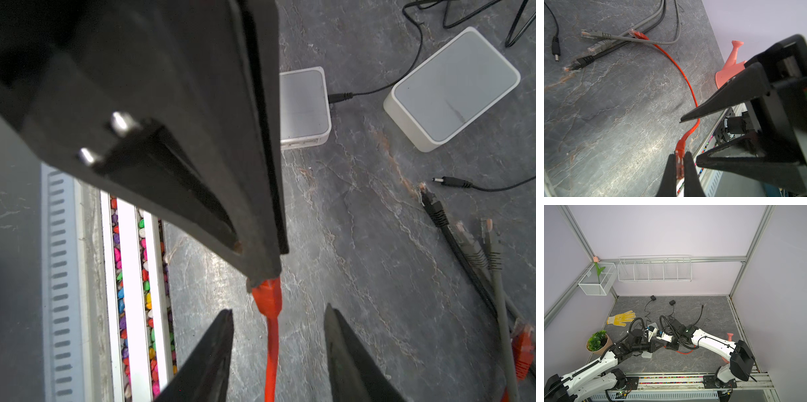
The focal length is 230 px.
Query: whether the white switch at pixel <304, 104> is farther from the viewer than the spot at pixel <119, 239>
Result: No.
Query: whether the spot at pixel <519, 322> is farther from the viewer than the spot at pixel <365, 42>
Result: No.
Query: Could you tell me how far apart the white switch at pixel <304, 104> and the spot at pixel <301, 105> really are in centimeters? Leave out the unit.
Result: 0.4
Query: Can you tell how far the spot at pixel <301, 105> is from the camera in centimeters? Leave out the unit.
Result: 22.0
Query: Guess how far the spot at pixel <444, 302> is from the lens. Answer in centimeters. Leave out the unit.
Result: 20.5
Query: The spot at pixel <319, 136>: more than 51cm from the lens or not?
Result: No.
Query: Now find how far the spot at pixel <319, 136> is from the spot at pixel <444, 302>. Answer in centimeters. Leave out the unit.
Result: 18.6
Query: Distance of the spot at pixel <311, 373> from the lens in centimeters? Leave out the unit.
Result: 21.5
